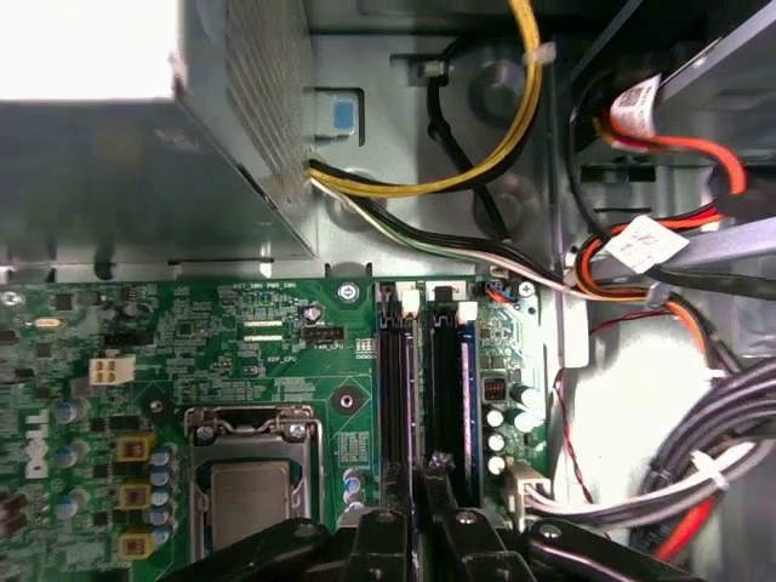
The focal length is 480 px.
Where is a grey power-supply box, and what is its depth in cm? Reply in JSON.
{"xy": [123, 159], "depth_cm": 7.3}
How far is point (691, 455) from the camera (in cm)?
14.8
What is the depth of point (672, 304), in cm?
17.3
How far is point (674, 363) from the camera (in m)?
0.21
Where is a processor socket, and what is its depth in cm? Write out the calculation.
Location: (249, 491)
Edge pixels: (211, 507), (289, 503)
Apparent size = √((289 − 211)² + (507 − 503)²) = 78 px
True size ≈ 3.0 cm
Depth = focal length × true size ÷ apparent size = 480 × 3.0 ÷ 78 = 18.5 cm
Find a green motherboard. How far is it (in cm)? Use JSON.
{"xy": [244, 341], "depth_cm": 19.2}
